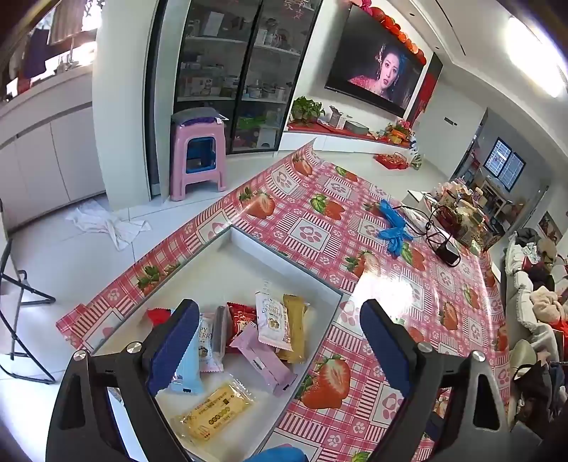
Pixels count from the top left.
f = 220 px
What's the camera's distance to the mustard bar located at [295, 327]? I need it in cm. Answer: 27.1 cm
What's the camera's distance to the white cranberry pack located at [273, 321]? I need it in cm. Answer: 24.5 cm
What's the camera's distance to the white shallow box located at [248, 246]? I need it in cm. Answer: 35.2 cm
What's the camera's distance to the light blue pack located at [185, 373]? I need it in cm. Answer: 19.1 cm
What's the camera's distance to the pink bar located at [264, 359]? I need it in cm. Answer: 22.1 cm
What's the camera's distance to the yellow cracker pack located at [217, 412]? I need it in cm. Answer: 17.6 cm
